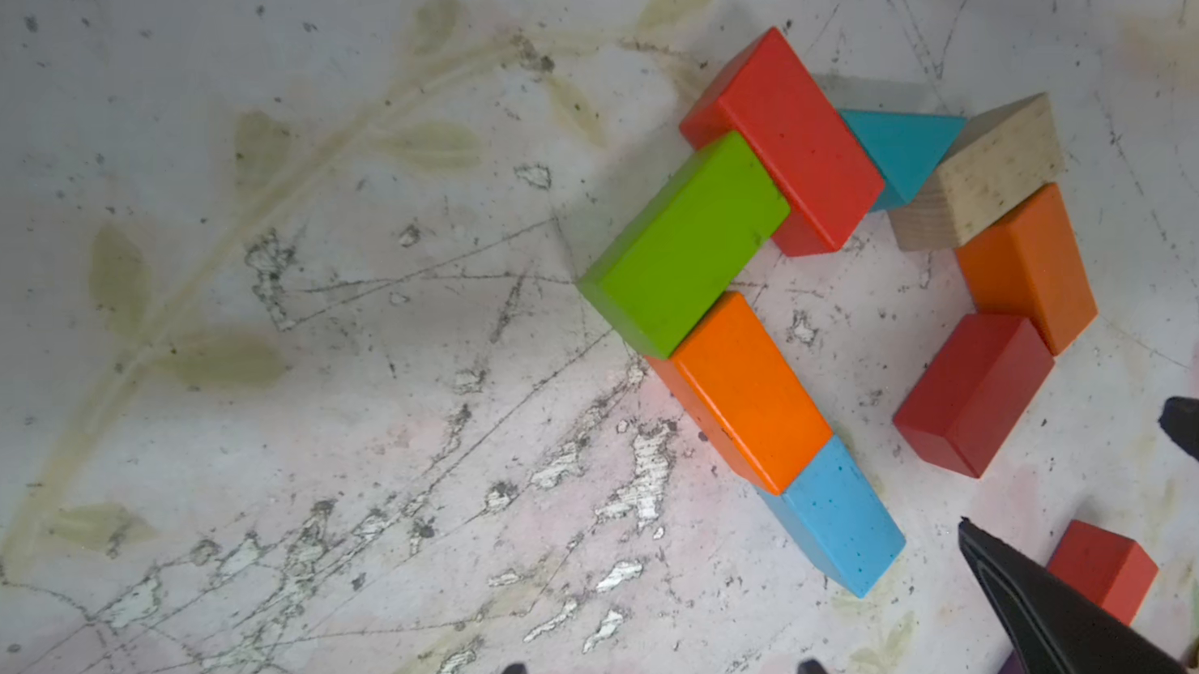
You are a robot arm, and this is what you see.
Determine the physical width of the plain-wood brick near column 981, row 169. Use centimeters.
About 3.4cm
i need the depth for the red brick near column 789, row 135
Use centimeters.
About 16.5cm
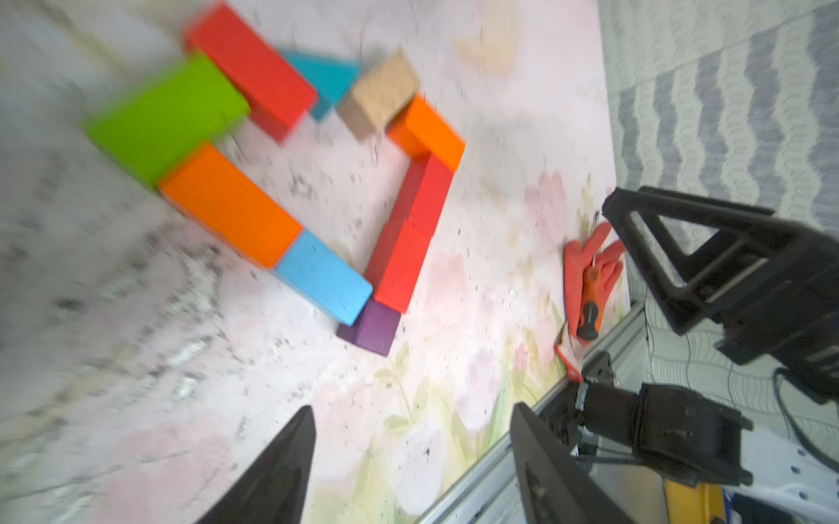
i need the depth for the teal triangle
Use centimeters.
About 18.4cm
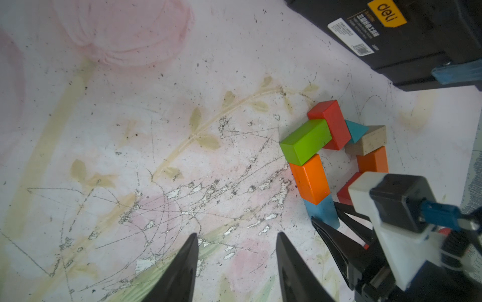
i need the depth for the plain-wood brick near column 370, row 140
Use centimeters.
About 25.9cm
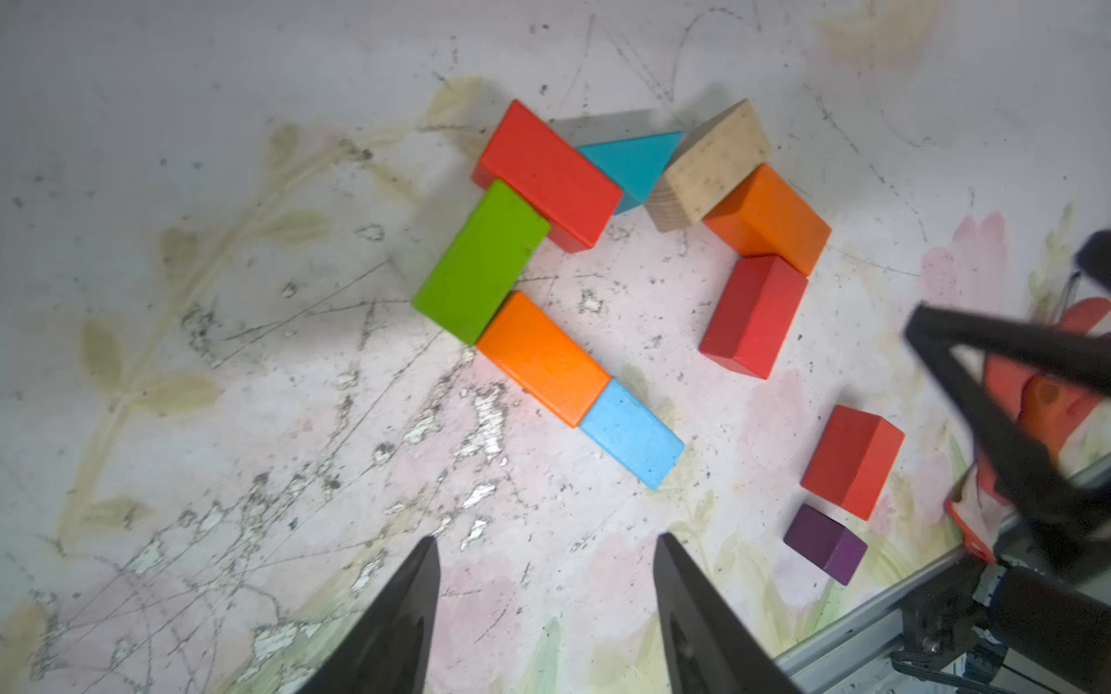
i need the depth for the top red brick near column 550, row 174
Use centimeters.
About 16.4cm
